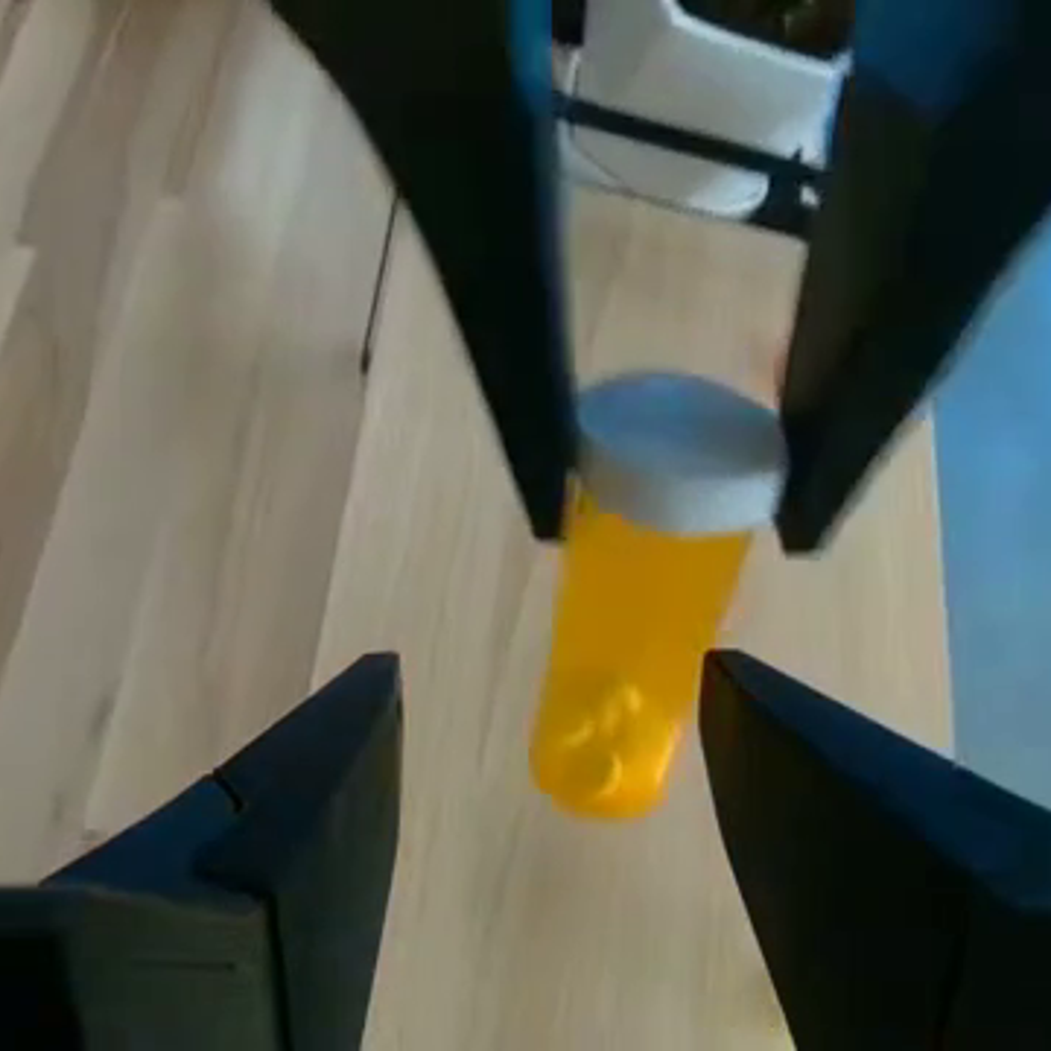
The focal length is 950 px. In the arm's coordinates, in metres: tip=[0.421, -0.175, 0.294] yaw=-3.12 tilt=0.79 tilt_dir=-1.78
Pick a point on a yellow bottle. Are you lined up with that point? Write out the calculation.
Yellow bottle: pixel (681, 442)
Where the gripper would land if lowered vertically: (330, 860)
Offset right in the picture ≈ 0.013 m
Offset up in the picture ≈ 0.028 m
Picture right, in the arm's axes = (cos(yaw), sin(yaw)) = (cos(-3.12), sin(-3.12)) = (-1.000, -0.022)
Picture up, in the arm's axes = (-sin(yaw), cos(yaw)) = (0.022, -1.000)
Move = offset right * picture right + offset up * picture up = 0.013 * (-1.000, -0.022) + 0.028 * (0.022, -1.000) = (-0.012, -0.028) m
Goal = tip + move = (0.421, -0.175) + (-0.012, -0.028) = (0.409, -0.203) m
Length of the move = sqrt((-0.012)^2 + (-0.028)^2) = 0.030 m
Lined up (within 0.02 m)? 0.030 >= 0.02, so no
